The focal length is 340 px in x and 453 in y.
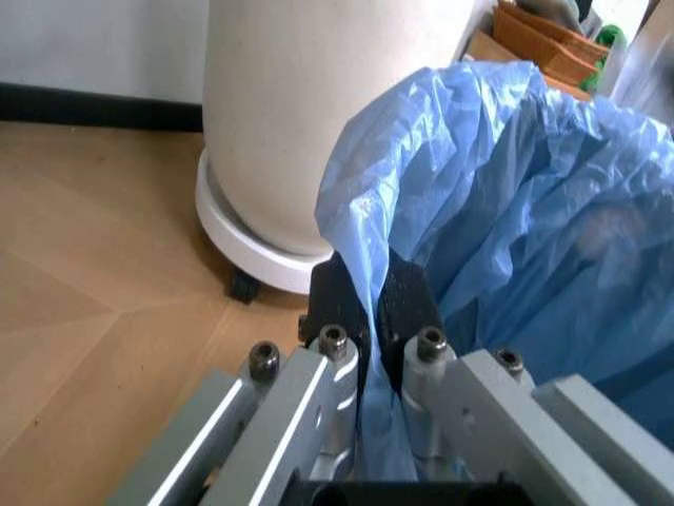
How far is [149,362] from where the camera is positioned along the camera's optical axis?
0.520 m

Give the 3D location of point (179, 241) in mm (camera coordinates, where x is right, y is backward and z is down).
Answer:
(-308, -680, -19)

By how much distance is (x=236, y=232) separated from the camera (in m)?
0.591

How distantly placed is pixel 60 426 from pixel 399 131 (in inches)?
20.61

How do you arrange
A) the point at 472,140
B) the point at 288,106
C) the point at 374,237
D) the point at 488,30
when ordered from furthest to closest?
the point at 488,30
the point at 288,106
the point at 472,140
the point at 374,237

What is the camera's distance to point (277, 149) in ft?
1.630

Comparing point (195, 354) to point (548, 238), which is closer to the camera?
point (548, 238)

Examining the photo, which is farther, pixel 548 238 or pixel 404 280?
pixel 548 238

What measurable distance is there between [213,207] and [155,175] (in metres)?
0.256

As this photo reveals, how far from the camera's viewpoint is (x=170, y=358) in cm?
53.5

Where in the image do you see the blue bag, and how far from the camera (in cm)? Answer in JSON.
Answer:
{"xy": [506, 211], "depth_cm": 18.5}

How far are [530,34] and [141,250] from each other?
1.258 metres

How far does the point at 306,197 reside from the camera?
52.5 cm

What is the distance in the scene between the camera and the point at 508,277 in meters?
0.193

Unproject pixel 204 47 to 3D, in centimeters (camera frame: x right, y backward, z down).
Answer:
(-31.5, -82.9, -37.6)

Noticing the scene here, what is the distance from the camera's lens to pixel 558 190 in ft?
0.589

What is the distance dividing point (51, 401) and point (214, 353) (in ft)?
0.695

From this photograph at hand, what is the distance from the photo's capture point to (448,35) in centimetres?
46.8
